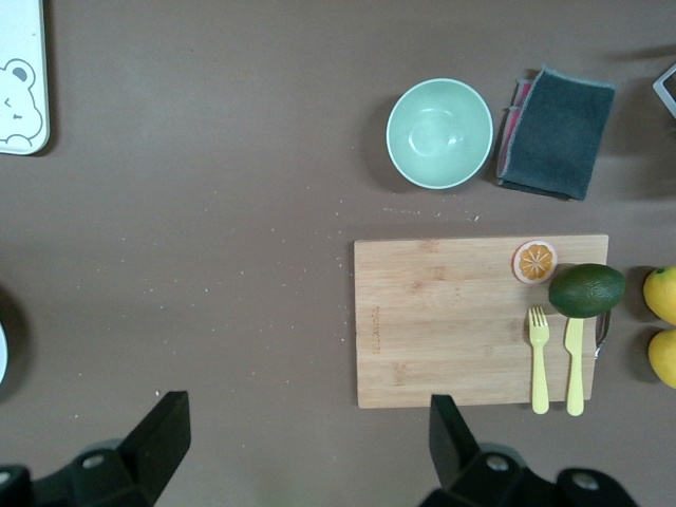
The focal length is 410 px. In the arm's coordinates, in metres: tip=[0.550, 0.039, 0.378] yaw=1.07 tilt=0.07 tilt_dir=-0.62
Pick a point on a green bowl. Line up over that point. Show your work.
Green bowl: pixel (439, 126)
Going straight down, the gripper lands at: (331, 247)
Gap right in the image ≈ 0.134 m
Gap up in the image ≈ 0.150 m
Image right, in the arm's axes = (cos(yaw), sin(yaw)) = (cos(1.07), sin(1.07)) = (0.480, 0.877)
Image up, in the arm's axes = (-sin(yaw), cos(yaw)) = (-0.877, 0.480)
Move = gap right × image right + gap up × image up = 0.134 × (0.480, 0.877) + 0.150 × (-0.877, 0.480) = (-0.067, 0.190) m
New position = tip + move = (0.550, 0.039) + (-0.067, 0.190) = (0.483, 0.229) m
Length of the move = √((-0.067)² + 0.190²) = 0.201 m
Lined up before the move (within 0.02 m)? 0.201 ≥ 0.02, so no
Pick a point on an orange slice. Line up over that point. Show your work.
Orange slice: pixel (533, 263)
Going straight down, the gripper lands at: (331, 247)
Gap right in the image ≈ 0.260 m
Gap up in the image ≈ -0.022 m
Image right, in the arm's axes = (cos(yaw), sin(yaw)) = (cos(1.07), sin(1.07)) = (0.480, 0.877)
Image up, in the arm's axes = (-sin(yaw), cos(yaw)) = (-0.877, 0.480)
Move = gap right × image right + gap up × image up = 0.260 × (0.480, 0.877) + (-0.022) × (-0.877, 0.480) = (0.144, 0.217) m
New position = tip + move = (0.550, 0.039) + (0.144, 0.217) = (0.694, 0.256) m
Length of the move = √(0.144² + 0.217²) = 0.260 m
Lined up before the move (within 0.02 m)? 0.260 ≥ 0.02, so no
